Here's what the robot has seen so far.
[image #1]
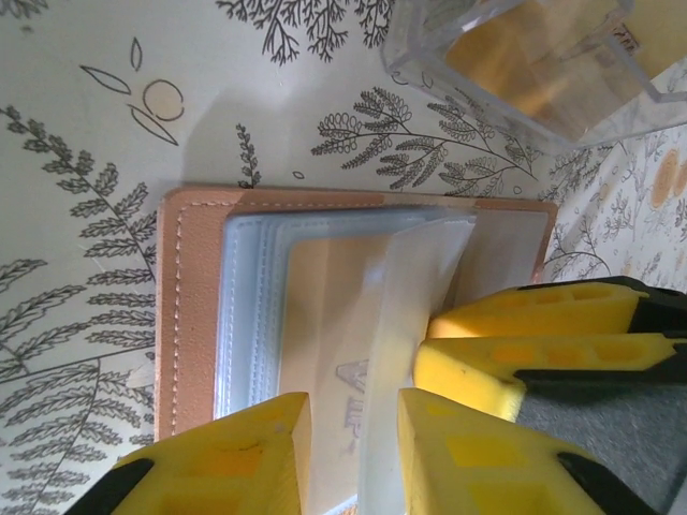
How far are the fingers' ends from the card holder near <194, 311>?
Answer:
The fingertips are 1.6 in from the card holder near <194, 311>.
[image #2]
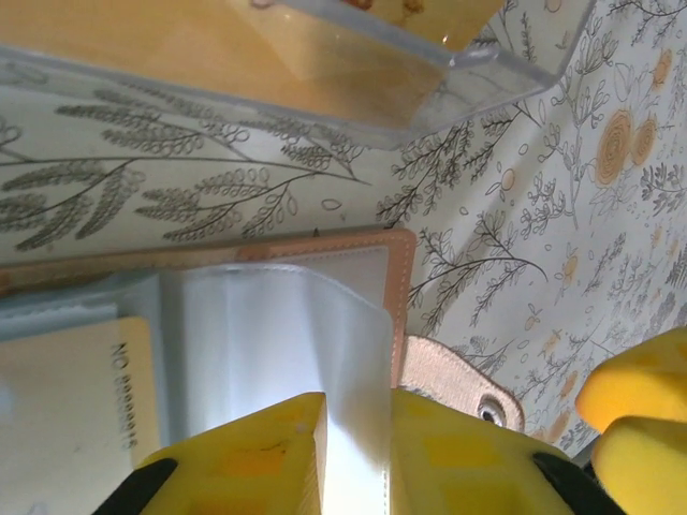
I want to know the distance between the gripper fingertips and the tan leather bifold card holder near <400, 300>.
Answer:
I estimate 1.9 in.
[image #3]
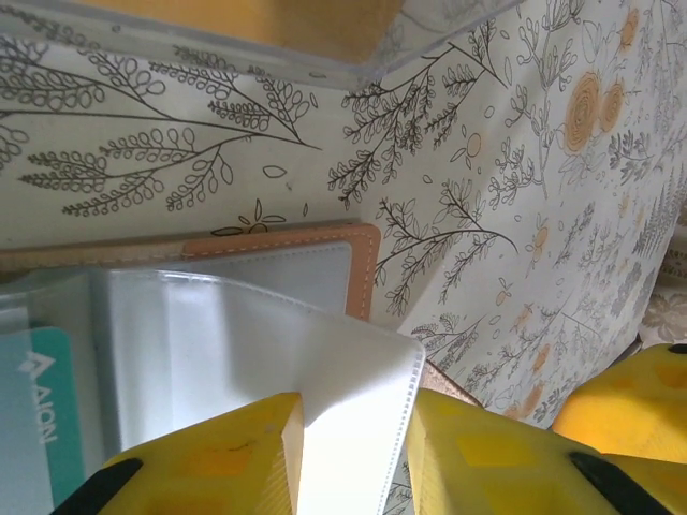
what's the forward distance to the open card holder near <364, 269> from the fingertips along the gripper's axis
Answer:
Still 1.6 in.
